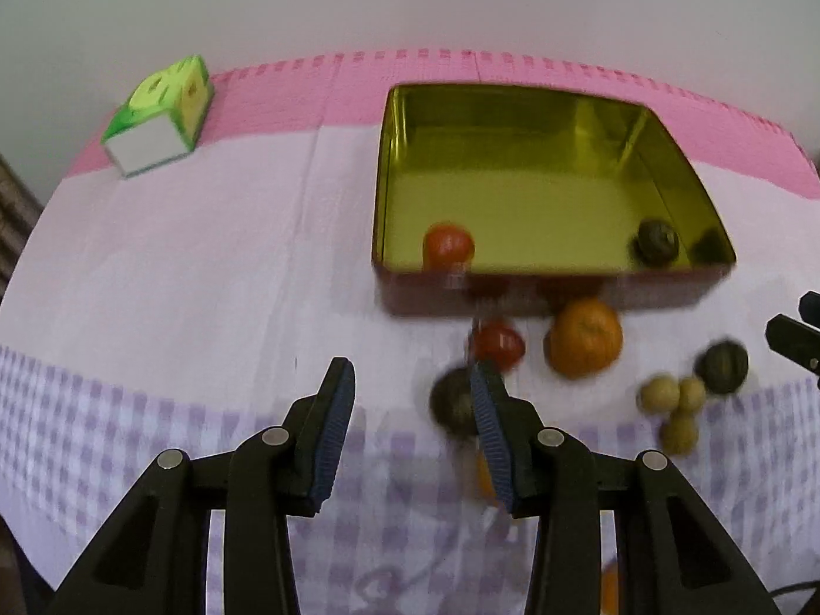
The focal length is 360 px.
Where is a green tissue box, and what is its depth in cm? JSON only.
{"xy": [160, 117], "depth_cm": 26.0}
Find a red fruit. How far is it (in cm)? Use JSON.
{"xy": [498, 343], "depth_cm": 17.3}
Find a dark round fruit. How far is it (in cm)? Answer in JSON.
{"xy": [656, 242], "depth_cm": 20.8}
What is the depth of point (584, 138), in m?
0.29
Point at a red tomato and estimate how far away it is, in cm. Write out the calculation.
Location: (447, 245)
Edges: (422, 245), (474, 251)
Size in pixels = √((474 - 422)² + (251 - 245)²) = 52 px
Actual size ≈ 3.0 cm
Distance = focal length · actual size / size in pixels = 360 · 3.0 / 52 = 20.8 cm
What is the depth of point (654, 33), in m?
0.30
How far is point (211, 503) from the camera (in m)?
0.06
